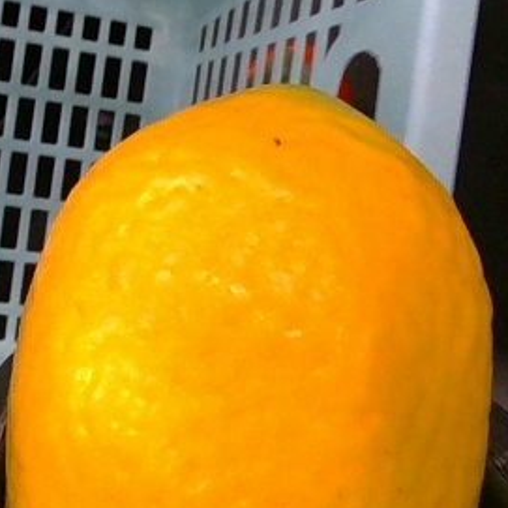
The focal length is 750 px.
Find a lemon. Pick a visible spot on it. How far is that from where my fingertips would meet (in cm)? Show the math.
Where the fingertips would meet: pixel (214, 379), depth ≈ 10.0 cm
Lemon: pixel (250, 418), depth ≈ 6.1 cm
Forward = object depth - fingertip depth = 6.1 - 10.0 = -3.9 cm
Right of the fingertips ≈ 0.0 cm
Down from the fingertips ≈ -0.6 cm
Straight-line distance = sqrt(forward^2 + right^2 + down^2) = sqrt((-3.9)^2 + 0.0^2 + (-0.6)^2) = 3.9 cm
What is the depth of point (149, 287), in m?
0.07
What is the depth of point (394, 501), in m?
0.06
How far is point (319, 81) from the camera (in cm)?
27.1
